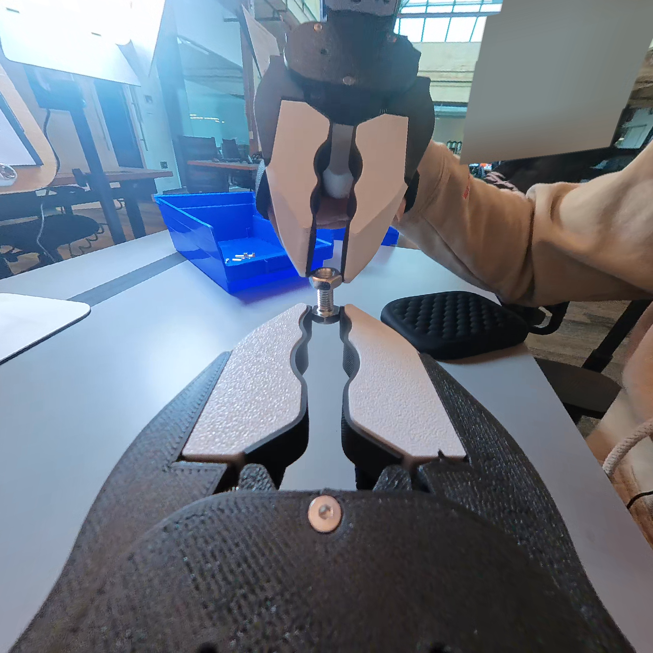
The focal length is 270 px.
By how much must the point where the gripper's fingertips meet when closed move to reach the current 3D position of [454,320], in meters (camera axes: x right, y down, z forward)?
(0.164, 0.001, 0.205)

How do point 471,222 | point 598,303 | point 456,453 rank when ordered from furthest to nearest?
1. point 598,303
2. point 471,222
3. point 456,453

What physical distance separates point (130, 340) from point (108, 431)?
0.425 feet

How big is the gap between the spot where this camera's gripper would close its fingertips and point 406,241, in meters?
0.71

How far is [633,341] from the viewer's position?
0.26 metres

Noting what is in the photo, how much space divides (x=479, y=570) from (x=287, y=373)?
61 millimetres

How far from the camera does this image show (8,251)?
1.64m

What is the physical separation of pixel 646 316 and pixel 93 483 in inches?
17.92

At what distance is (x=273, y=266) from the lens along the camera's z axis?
0.43 metres

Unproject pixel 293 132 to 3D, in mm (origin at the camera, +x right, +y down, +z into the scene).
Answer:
(-16, -96, 135)

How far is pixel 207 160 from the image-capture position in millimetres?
3368

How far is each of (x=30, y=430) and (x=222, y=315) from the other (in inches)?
7.99

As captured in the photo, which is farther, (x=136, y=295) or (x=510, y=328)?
(x=136, y=295)

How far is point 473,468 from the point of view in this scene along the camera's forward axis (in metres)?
0.06

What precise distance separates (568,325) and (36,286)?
264.4 centimetres

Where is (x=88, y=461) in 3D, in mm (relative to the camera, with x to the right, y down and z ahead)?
(-168, 95, 193)

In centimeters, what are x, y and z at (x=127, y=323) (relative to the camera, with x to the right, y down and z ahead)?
(-24.6, -0.4, 33.9)

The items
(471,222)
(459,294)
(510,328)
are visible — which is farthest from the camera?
(459,294)

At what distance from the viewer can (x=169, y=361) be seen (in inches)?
11.25

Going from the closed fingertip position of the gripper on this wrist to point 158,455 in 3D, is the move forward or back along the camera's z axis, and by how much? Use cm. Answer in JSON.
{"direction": "back", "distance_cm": 8.1}

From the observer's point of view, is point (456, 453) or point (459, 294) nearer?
point (456, 453)

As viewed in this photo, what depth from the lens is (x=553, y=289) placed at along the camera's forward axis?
0.31 meters

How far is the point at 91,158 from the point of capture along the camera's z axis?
551 mm

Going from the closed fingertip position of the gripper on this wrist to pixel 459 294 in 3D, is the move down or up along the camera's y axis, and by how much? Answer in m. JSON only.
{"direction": "up", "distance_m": 0.040}

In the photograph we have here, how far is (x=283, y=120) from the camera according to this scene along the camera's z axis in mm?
137

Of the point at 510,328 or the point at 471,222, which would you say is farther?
the point at 510,328

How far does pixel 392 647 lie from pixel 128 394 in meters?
0.28
